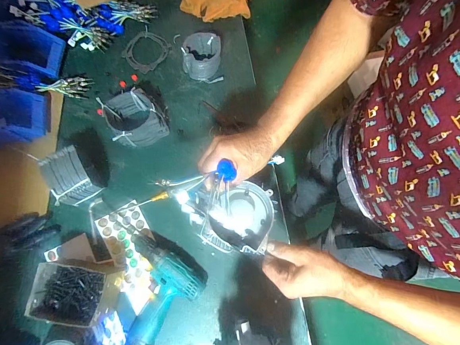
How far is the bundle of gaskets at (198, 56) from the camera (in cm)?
69.3
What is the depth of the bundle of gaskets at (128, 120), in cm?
63.7
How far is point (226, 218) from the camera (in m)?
0.41
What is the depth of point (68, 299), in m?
0.47
